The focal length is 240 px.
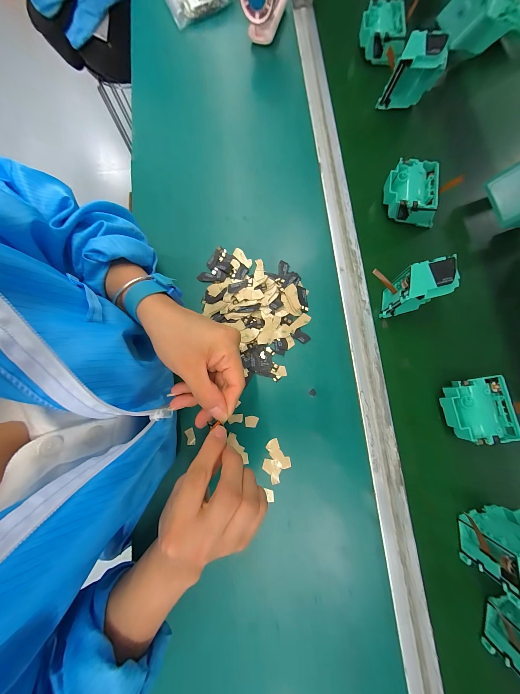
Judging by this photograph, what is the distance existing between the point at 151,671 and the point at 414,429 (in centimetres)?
36.7

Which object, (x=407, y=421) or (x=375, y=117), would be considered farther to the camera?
(x=375, y=117)

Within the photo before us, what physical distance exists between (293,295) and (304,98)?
0.39m

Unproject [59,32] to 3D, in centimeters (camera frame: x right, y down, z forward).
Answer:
(-54.1, -84.6, 65.7)

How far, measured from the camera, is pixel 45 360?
0.448 ft

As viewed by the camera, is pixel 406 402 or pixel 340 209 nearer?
pixel 406 402

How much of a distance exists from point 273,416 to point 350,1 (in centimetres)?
95.6

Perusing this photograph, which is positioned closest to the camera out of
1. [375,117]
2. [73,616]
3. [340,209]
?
[73,616]

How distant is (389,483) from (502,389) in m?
0.17

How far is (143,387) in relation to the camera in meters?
0.22

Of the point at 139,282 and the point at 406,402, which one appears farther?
the point at 406,402

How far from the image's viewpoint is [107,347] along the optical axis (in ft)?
0.62

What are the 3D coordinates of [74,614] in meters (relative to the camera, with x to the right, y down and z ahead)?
(-0.176, 0.253, 0.231)

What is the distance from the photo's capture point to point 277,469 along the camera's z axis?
305mm

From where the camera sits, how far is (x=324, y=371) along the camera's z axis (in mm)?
327

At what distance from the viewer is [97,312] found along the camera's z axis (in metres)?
0.20

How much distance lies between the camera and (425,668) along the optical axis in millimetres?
261

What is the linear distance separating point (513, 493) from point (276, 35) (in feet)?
2.67

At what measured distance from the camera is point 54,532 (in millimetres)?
166

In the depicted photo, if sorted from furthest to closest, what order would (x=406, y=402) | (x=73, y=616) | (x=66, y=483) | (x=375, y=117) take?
(x=375, y=117) > (x=406, y=402) > (x=73, y=616) > (x=66, y=483)

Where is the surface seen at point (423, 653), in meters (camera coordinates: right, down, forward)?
(0.178, 0.332, 0.265)

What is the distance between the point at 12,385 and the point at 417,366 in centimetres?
40.1

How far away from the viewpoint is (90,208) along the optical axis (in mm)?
265
